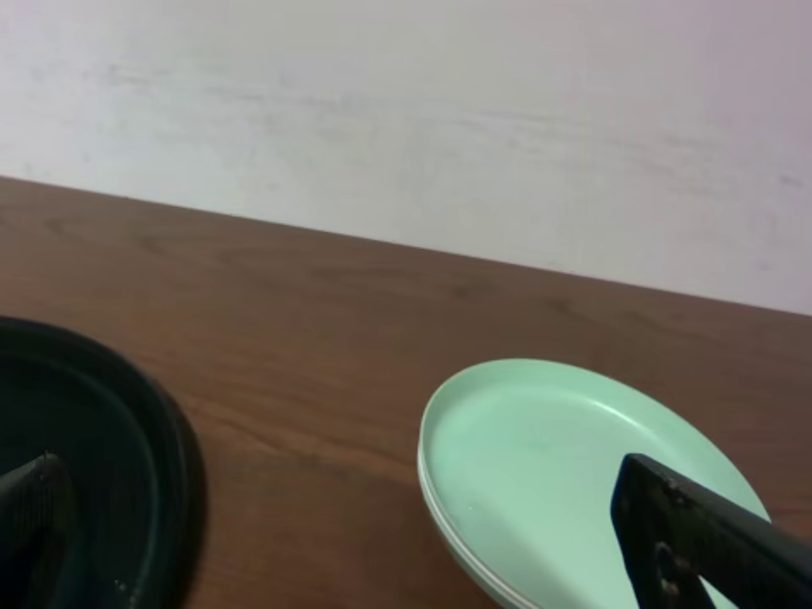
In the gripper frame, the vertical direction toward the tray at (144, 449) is down.
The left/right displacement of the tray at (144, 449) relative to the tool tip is 11 centimetres to the left.
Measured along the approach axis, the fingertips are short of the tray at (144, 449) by 18 centimetres.
